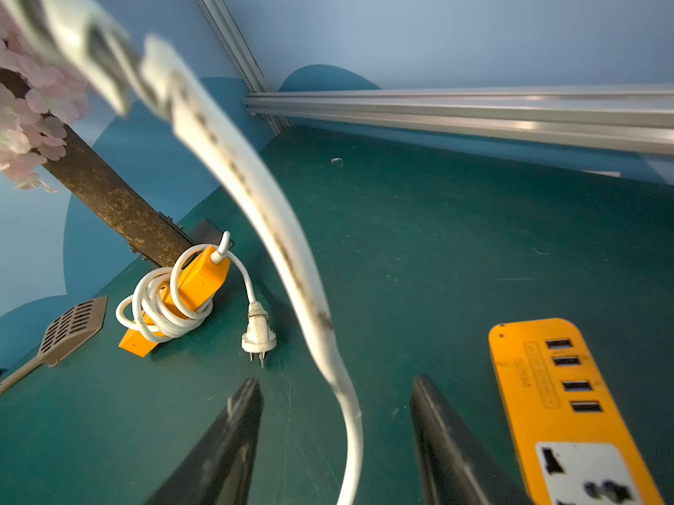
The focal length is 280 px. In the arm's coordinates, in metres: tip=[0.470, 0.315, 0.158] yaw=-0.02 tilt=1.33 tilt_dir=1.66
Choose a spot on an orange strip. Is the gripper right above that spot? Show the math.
Orange strip: at (197, 279)
Spot straight below the gripper: (416, 487)
Offset right in the picture ~ -0.198 m
Offset up in the picture ~ 0.173 m
Picture right, in the arm's axes = (cos(yaw), sin(yaw)) = (cos(-0.02), sin(-0.02)) = (1.000, -0.020)
Picture up, in the arm's axes = (-sin(yaw), cos(yaw)) = (0.020, 1.000)
Move = offset right * picture right + offset up * picture up = -0.198 * (1.000, -0.020) + 0.173 * (0.020, 1.000) = (-0.195, 0.177) m
New position = tip + move = (0.470, 0.315) + (-0.195, 0.177) = (0.275, 0.492) m
Distance to move = sqrt((-0.195)**2 + 0.177**2) = 0.263 m
Lined up (within 0.02 m)? 0.263 >= 0.02, so no
